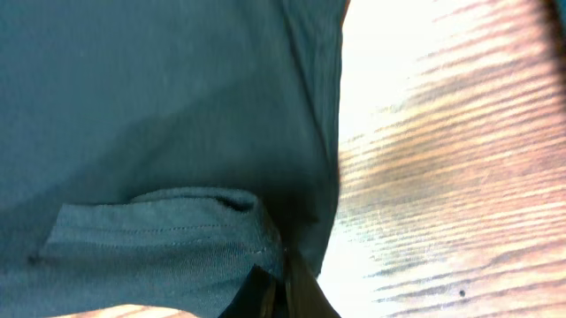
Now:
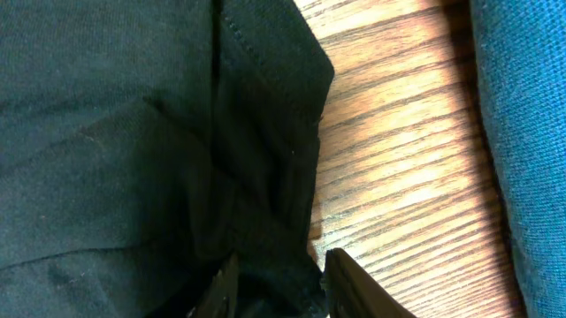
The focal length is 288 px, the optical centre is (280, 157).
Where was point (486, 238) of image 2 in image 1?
[562, 103]
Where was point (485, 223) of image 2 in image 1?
[561, 89]
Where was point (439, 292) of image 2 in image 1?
[510, 152]
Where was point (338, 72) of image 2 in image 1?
out of view
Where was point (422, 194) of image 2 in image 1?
[495, 59]
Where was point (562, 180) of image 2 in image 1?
out of view
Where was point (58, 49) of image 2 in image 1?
out of view
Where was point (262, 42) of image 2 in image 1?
out of view
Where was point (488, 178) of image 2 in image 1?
[565, 46]
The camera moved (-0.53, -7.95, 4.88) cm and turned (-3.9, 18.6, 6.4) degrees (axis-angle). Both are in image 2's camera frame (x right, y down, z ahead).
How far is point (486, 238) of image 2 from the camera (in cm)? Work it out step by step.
Match in image 1: (562, 103)
Lens distortion: small
Corrected for the turn = (562, 103) rotated by (3.9, -18.6, -6.4) degrees = (415, 75)
Shift in y = 75 - 238 = -163 px
Pixels from centre = 75 - 157 = -82 px
Depth = (focal length * move down - pixels from centre * move ahead) / shift = (288 * (-7.95) - (-82) * 4.88) / (-163) = (-2289.6 - (-400.16)) / (-163) = -1889.44 / (-163) = 11.6 cm
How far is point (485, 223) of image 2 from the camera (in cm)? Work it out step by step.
Match in image 1: (561, 89)
Lens distortion: small
Corrected for the turn = (561, 89) rotated by (3.9, -18.6, -6.4) degrees = (414, 63)
Shift in y = 63 - 223 = -160 px
Pixels from centre = 63 - 157 = -94 px
Depth = (focal length * move down - pixels from centre * move ahead) / shift = (288 * (-7.95) - (-94) * 4.88) / (-160) = (-2289.6 - (-458.72)) / (-160) = -1830.88 / (-160) = 11.4 cm
